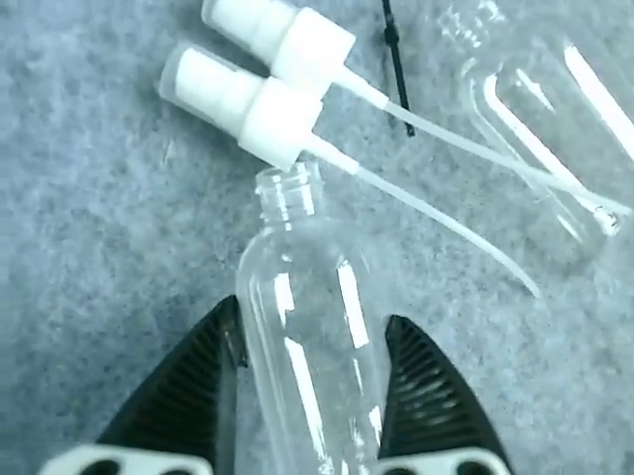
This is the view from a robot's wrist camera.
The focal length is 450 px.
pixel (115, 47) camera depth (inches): 5.0
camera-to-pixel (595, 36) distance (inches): 6.8
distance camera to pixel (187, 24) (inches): 5.2
